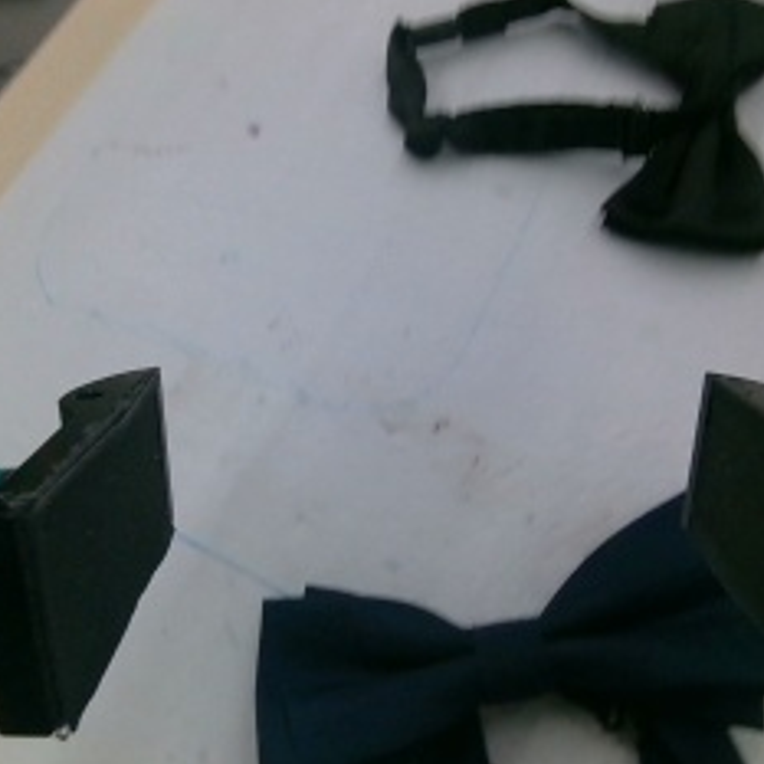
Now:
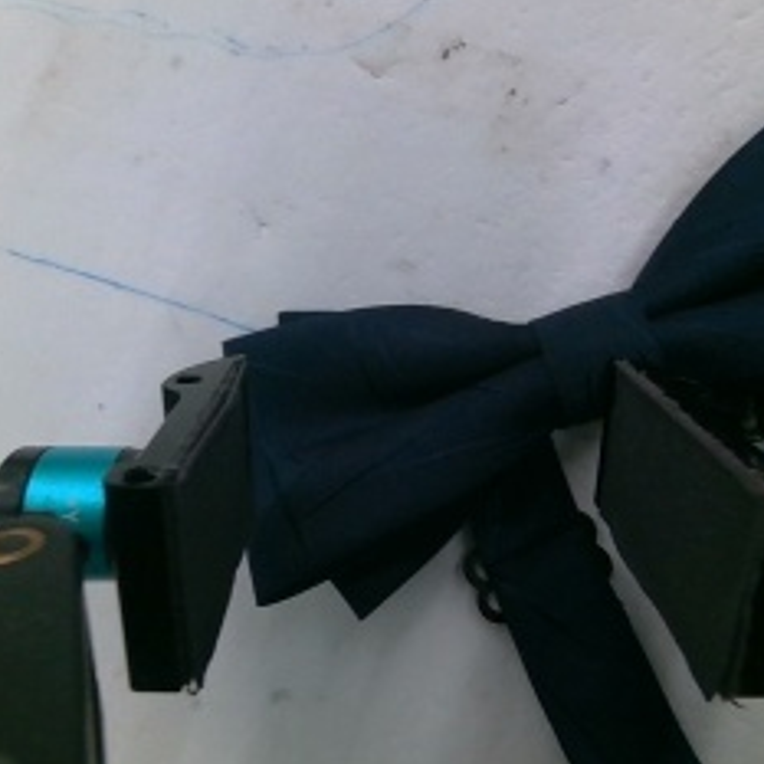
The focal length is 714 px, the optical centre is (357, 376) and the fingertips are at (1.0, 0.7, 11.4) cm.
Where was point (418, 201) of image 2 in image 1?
[407, 522]
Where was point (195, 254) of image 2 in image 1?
[252, 532]
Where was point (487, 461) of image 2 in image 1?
[428, 719]
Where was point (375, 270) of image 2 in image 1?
[373, 565]
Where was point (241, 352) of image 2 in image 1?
[274, 610]
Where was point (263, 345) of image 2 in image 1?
[292, 610]
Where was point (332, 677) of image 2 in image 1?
out of view
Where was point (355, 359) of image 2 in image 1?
[353, 630]
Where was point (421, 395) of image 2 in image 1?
[390, 663]
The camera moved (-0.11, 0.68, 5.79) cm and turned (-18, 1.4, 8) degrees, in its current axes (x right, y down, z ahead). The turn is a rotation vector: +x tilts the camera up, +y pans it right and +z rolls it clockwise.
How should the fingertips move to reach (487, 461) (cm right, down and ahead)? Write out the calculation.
Same point in image 1: (428, 719)
Lens distortion: small
With the camera's turn undone = (428, 719) rotated by (18, -1.4, -8) degrees = (433, 462)
Shift in x = 433 - 487 = -54 px
Pixels from centre = 433 - 357 = 76 px
Depth = (focal length * move right - pixels from centre * move ahead) / shift = (714 * (-0.11) - 76 * 5.79) / (-54) = (-78.54 - 440.04) / (-54) = -518.58 / (-54) = 9.6 cm
Right of the camera = (x - centre x) * depth / focal length = (487 - 357) * 9.6 / 714 = 1.7 cm
Down from the camera = (y - centre y) * depth / focal length = (461 - 376) * 9.6 / 714 = 1.1 cm
Offset = (right, down, depth) - fingertips = (1.7, 1.1, 9.6) - (1.0, 0.7, 11.4) = (0.7, 0.4, -1.8) cm
Between the fingers? yes
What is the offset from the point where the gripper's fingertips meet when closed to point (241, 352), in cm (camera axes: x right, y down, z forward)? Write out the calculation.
Same point in image 1: (274, 610)
Lens distortion: small
With the camera's turn undone = (274, 610) rotated by (18, -1.4, -8) degrees = (277, 389)
Shift in y = 389 - 352 = 37 px
Pixels from centre = 389 - 376 = 13 px
Depth = (focal length * move down - pixels from centre * move ahead) / shift = (714 * 0.68 - 13 * 5.79) / 37 = (485.52 - 75.27) / 37 = 410.25 / 37 = 11.1 cm
Right of the camera = (x - centre x) * depth / focal length = (241 - 357) * 11.1 / 714 = -1.8 cm
Down from the camera = (y - centre y) * depth / focal length = (352 - 376) * 11.1 / 714 = -0.4 cm
Offset = (right, down, depth) - fingertips = (-1.8, -0.4, 11.1) - (1.0, 0.7, 11.4) = (-2.8, -1.1, -0.3) cm
Between the fingers? maybe
